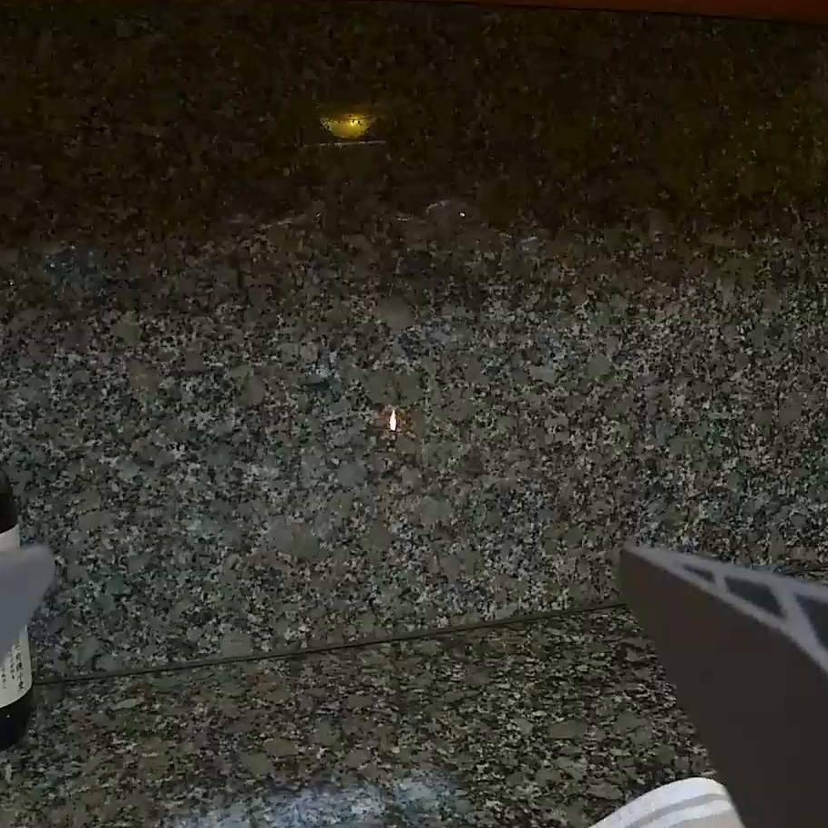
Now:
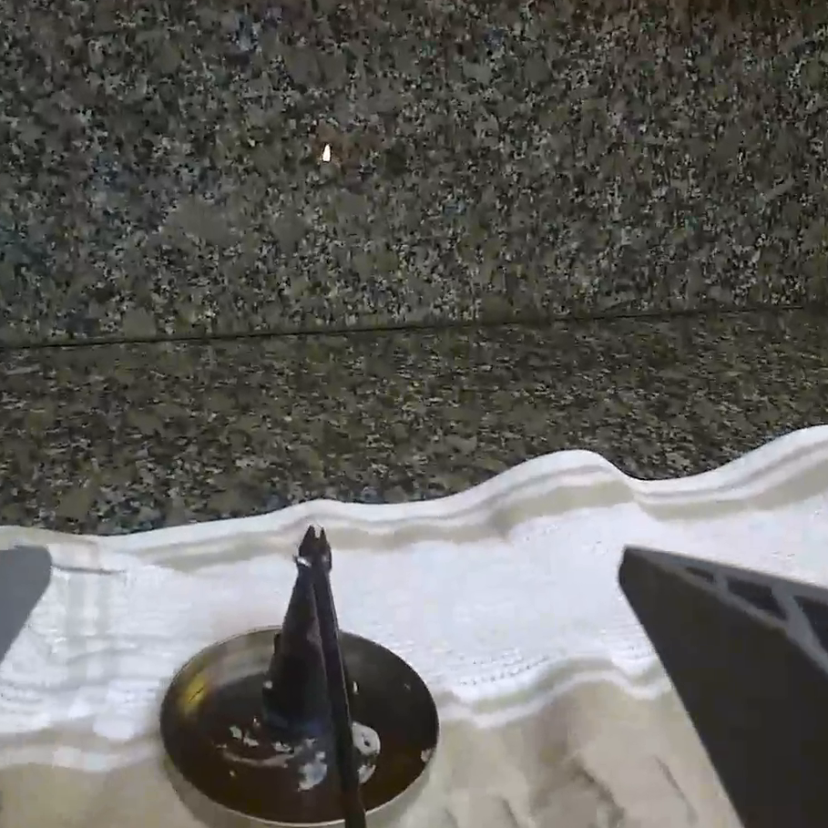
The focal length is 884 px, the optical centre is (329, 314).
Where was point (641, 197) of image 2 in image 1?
[713, 470]
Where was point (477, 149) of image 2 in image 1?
[550, 445]
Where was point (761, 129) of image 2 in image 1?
[820, 390]
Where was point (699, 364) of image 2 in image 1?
hidden
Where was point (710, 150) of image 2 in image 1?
[774, 417]
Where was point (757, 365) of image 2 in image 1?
out of view
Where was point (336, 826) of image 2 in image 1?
out of view
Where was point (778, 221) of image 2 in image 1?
out of view
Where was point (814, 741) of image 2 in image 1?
on the gripper
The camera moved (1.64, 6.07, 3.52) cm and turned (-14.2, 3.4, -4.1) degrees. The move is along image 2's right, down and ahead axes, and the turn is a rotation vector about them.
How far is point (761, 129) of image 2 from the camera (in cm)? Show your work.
In image 1: (820, 390)
Lens distortion: too large to triangulate
Depth by eye ≈ 68.2 cm
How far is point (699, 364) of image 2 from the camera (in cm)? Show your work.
In image 1: hidden, so can't triangulate
Depth by eye ≈ 60.1 cm
